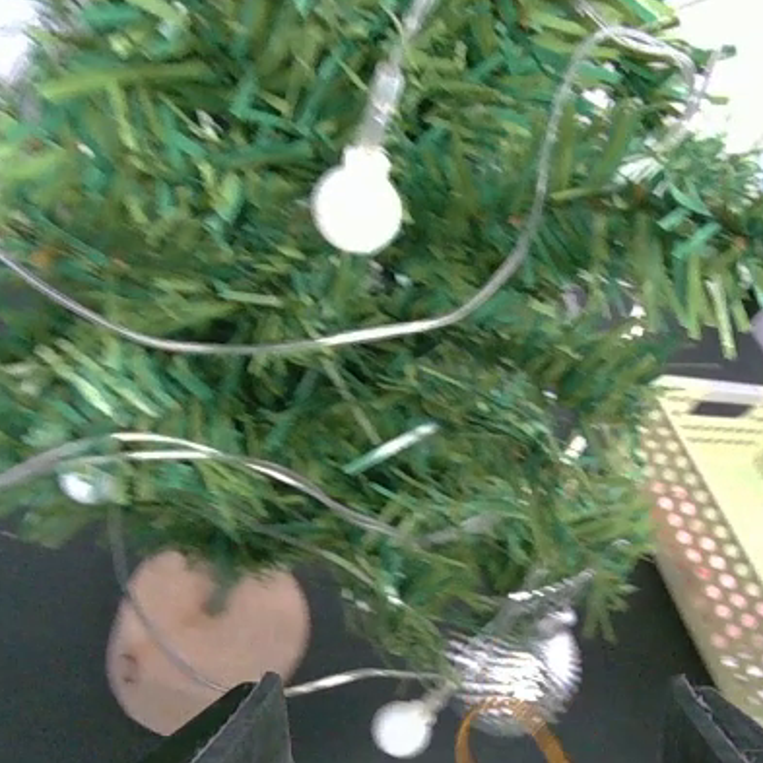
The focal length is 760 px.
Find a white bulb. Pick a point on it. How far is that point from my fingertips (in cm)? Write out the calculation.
Where the fingertips would meet: pixel (478, 725), depth ≈ 9.6 cm
White bulb: pixel (356, 202), depth ≈ 13.2 cm
Ahead = object depth - fingertip depth = 13.2 - 9.6 = 3.6 cm
Right of the fingertips ≈ -2.1 cm
Down from the fingertips ≈ -7.8 cm
Total distance = √(ahead² + right² + down²) = √(3.6² + (-2.1)² + (-7.8)²) = 8.8 cm
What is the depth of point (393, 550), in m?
0.18
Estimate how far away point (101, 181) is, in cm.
11.8
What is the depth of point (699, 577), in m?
0.54
